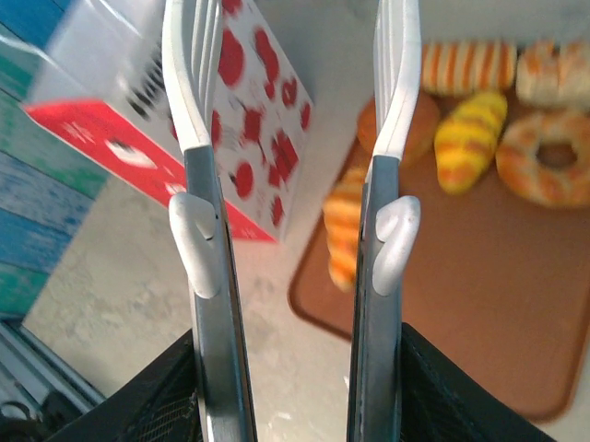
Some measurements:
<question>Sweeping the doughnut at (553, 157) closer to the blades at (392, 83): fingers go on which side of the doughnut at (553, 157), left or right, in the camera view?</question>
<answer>Right.</answer>
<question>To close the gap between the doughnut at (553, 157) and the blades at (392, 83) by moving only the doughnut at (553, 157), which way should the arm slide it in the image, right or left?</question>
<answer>Left.</answer>
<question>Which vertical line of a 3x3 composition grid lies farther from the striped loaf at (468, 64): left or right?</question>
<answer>Left.</answer>
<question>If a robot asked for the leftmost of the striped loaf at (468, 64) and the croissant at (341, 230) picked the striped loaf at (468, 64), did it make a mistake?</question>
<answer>Yes.</answer>
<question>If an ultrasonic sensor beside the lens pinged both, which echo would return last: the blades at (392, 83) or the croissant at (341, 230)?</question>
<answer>The croissant.</answer>
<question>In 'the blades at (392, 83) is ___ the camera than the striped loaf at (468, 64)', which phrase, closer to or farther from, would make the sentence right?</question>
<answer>Closer to.</answer>
